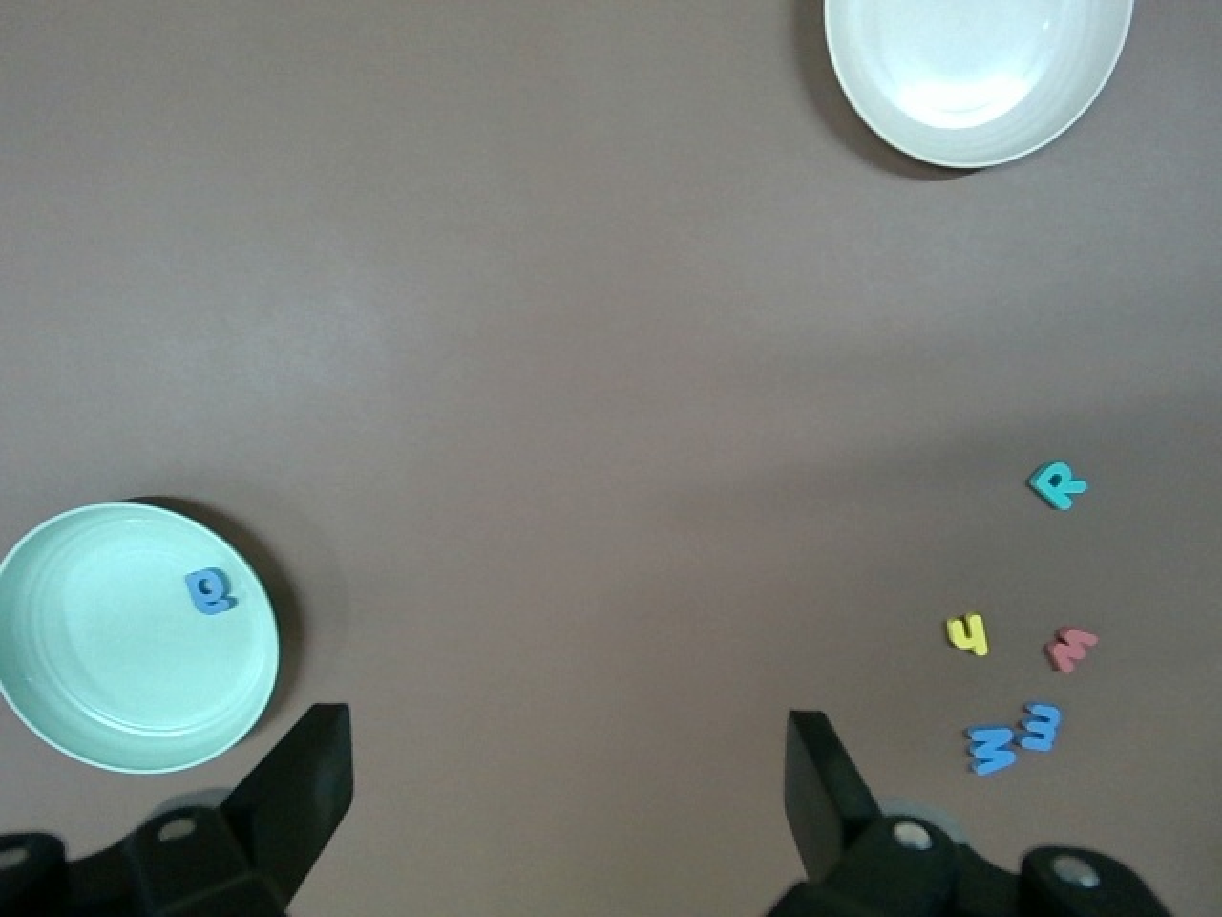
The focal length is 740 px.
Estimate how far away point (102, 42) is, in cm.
47.3
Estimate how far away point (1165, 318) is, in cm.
52.7
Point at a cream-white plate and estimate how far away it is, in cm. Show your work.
Position in the image: (974, 79)
Opposite edges: (841, 85), (1104, 85)
Size in pixels = 1104 − 841 = 263 px
Real size ≈ 17.2 cm
Distance from the camera = focal length × real size / size in pixels = 740 × 17.2 / 263 = 48.4 cm
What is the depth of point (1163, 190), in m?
0.51
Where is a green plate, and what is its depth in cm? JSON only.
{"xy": [94, 667], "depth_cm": 53.4}
